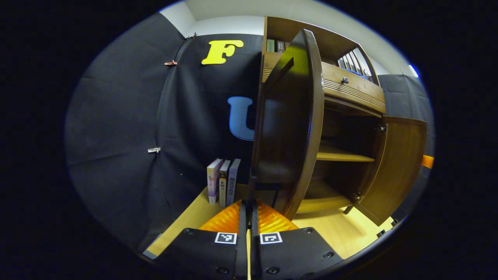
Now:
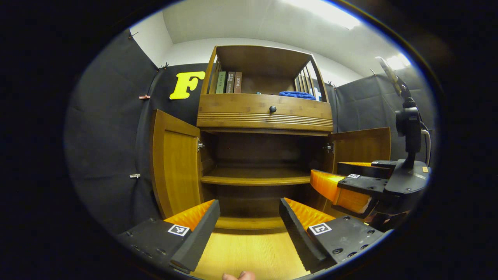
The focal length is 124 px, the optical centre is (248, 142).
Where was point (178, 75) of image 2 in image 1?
[211, 43]
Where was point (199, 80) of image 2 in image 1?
[236, 47]
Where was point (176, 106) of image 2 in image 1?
[209, 71]
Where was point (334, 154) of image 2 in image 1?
[386, 136]
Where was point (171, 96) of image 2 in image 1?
[204, 61]
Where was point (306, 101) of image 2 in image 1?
[366, 81]
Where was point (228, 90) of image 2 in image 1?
hidden
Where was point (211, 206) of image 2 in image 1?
on the gripper
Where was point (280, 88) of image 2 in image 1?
hidden
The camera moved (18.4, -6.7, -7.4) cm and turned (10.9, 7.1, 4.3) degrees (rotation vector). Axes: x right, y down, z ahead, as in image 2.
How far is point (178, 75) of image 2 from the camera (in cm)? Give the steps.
In image 1: (211, 43)
Lens distortion: too large to triangulate
Depth by eye: about 86.0 cm
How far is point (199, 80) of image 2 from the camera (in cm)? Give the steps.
In image 1: (236, 47)
Lens distortion: too large to triangulate
Depth by eye: about 89.9 cm
